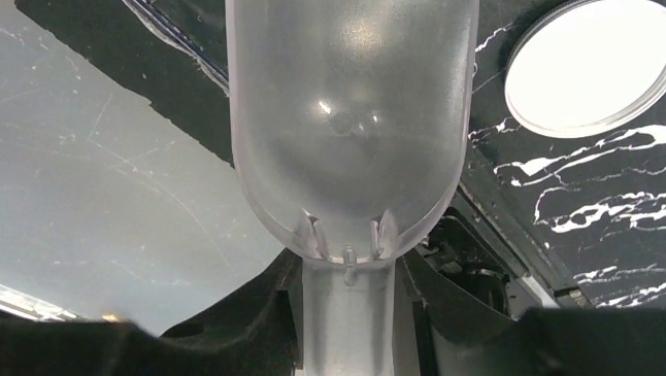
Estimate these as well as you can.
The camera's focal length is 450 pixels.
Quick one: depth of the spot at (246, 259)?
The camera is separated from the spot at (246, 259) by 42.4 cm.

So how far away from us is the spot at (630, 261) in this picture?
The depth at the spot at (630, 261) is 37.1 cm.

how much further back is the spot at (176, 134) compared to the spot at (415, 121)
Relative to the spot at (415, 121), the spot at (176, 134) is further back by 18.3 cm.

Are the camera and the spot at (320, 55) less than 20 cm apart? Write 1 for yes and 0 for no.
1

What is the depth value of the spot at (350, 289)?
The z-distance from the camera to the spot at (350, 289) is 11.8 cm.

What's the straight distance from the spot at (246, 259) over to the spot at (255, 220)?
Going straight from the spot at (246, 259) to the spot at (255, 220) covers 6.7 cm.

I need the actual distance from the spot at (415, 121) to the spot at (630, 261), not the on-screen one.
distance from the spot at (415, 121) to the spot at (630, 261) is roughly 35.4 cm

